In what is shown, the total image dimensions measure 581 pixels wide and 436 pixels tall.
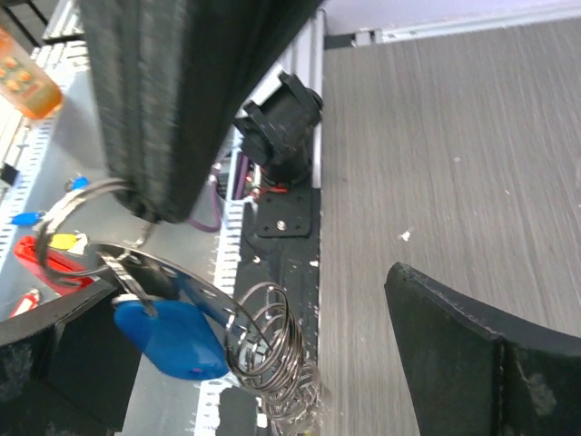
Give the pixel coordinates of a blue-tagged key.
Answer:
(171, 337)

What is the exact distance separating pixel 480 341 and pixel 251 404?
377 mm

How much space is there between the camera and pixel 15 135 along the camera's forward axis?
67.7 centimetres

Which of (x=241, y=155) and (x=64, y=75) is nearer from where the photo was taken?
(x=241, y=155)

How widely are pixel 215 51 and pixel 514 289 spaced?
0.44 meters

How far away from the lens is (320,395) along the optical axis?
40.1 cm

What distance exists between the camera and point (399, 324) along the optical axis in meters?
0.13

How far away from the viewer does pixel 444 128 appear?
514mm

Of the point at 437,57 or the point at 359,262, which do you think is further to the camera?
the point at 437,57

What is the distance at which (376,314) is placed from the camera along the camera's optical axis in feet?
1.40

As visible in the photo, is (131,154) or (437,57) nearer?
(131,154)

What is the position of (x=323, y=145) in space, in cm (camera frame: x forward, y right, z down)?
(54.0, 4.5, -9.8)

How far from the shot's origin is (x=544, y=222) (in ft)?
1.43

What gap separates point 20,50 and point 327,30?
1.609ft

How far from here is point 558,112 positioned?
493 mm

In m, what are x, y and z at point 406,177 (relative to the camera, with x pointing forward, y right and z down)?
(0.494, 0.144, -0.050)

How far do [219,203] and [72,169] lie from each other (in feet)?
0.89

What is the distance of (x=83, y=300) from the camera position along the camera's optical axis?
101 mm
